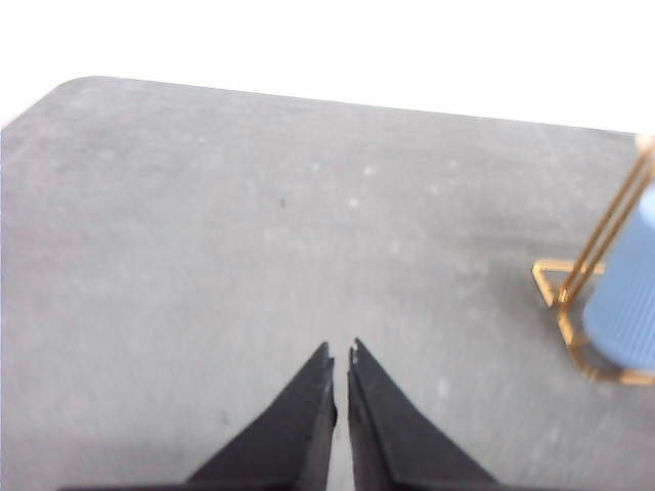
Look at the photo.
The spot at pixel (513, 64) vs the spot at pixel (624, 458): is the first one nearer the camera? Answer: No.
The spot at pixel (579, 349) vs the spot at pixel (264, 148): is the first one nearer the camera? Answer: Yes.
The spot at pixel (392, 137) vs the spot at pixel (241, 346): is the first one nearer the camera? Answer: No.
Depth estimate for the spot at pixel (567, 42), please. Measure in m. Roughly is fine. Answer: 0.65 m.
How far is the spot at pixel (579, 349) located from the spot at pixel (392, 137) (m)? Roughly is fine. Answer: 0.37 m.
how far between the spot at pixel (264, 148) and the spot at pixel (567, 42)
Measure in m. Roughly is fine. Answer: 0.44 m.
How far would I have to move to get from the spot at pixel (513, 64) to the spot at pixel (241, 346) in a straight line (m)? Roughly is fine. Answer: 0.56 m.
